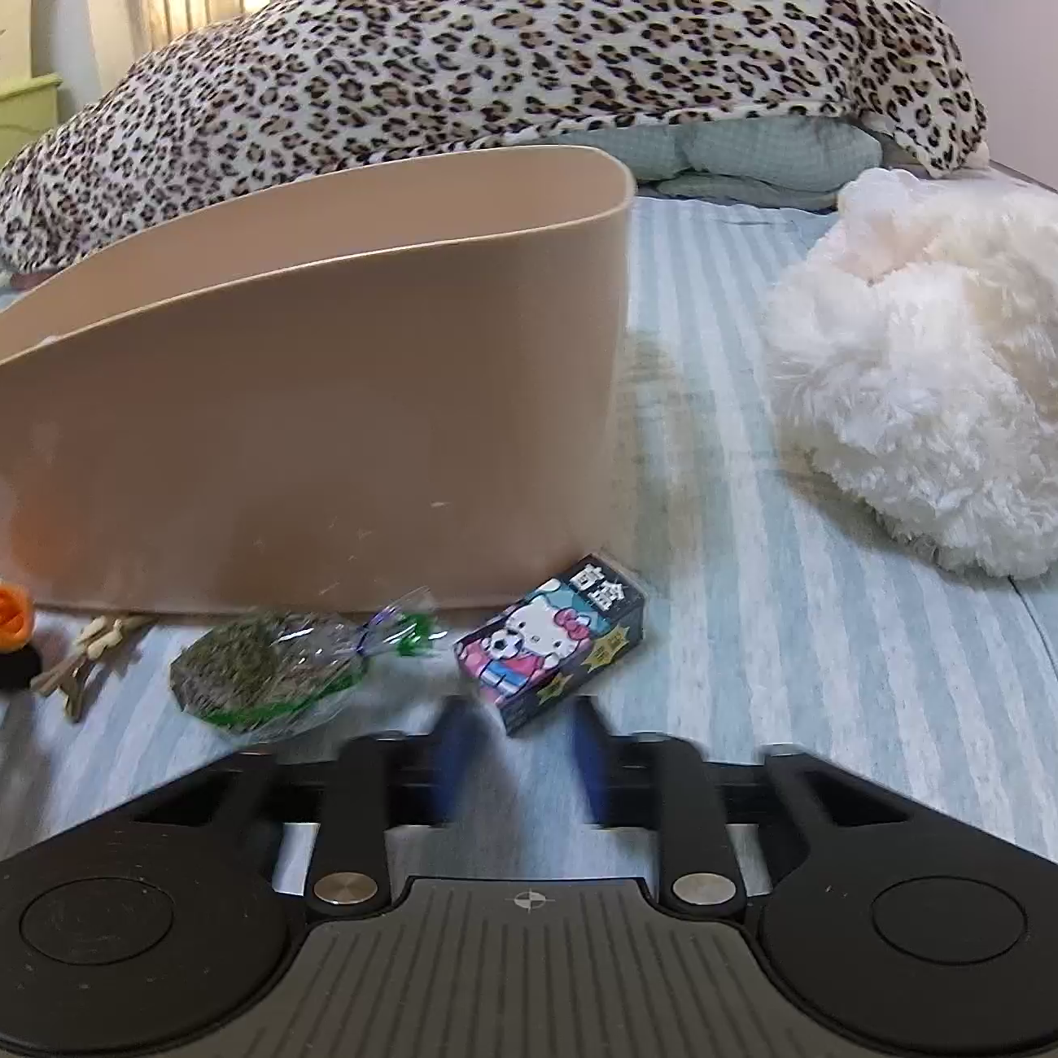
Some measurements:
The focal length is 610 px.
**The direction from the white fluffy plush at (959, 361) to the Hello Kitty box at (583, 618) in the image: down or up?**
Down

**When the Hello Kitty box at (583, 618) is moved to the beige plastic basket at (339, 391), is the motion up or down in the image?**
Up

**In relation to the beige plastic basket at (339, 391), is the Hello Kitty box at (583, 618) right or left in the image?**
Right

**In this gripper camera view, is the Hello Kitty box at (583, 618) too wide to fit between fingers that open to 4.3 centimetres?**
No

**Seen in the photo, is the white fluffy plush positioned left or right of the Hello Kitty box at (583, 618)?**
Right

